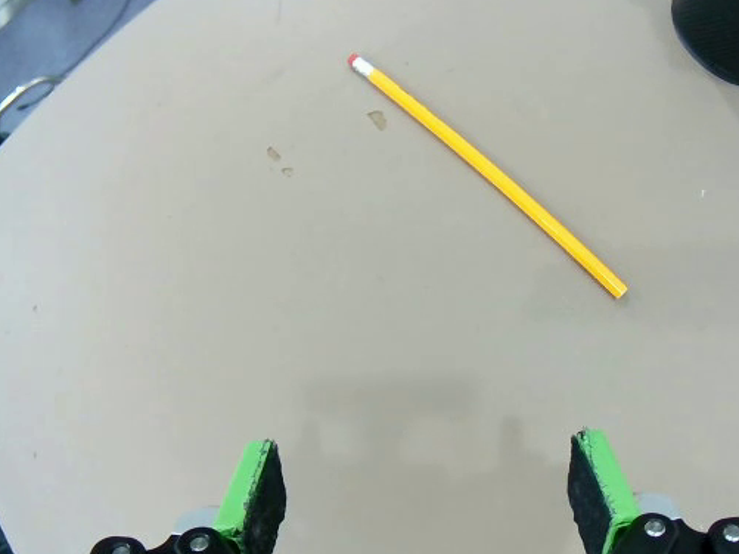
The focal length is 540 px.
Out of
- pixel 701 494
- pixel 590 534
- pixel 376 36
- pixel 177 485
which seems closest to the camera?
pixel 590 534

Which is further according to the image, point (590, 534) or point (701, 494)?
point (701, 494)

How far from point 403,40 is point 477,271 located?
0.443 ft

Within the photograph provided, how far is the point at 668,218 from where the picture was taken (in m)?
0.23

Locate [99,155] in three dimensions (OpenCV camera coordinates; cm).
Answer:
(-17.2, -7.8, 30.6)

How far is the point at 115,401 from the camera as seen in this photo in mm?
273

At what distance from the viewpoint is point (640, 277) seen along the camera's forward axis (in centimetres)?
22.6

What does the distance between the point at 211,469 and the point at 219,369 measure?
2.05 inches

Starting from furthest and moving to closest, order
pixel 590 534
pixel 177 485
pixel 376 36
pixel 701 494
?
pixel 376 36
pixel 177 485
pixel 701 494
pixel 590 534

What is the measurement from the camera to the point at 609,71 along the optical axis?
0.25 meters

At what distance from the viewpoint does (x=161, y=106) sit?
30.1cm

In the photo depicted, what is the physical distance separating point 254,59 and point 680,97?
0.24 metres

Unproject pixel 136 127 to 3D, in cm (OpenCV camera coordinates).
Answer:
(-14.5, -9.3, 30.3)

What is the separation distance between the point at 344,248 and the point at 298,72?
0.351ft

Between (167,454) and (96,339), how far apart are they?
8.0 centimetres

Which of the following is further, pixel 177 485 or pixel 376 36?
pixel 376 36

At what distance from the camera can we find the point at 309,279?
0.855 feet

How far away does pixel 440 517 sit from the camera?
0.744 feet

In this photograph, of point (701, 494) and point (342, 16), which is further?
point (342, 16)

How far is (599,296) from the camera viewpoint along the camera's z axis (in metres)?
0.23

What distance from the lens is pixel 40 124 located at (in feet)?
1.07

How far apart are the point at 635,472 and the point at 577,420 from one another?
3.8cm

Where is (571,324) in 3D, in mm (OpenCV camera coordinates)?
(91, 21, 230)
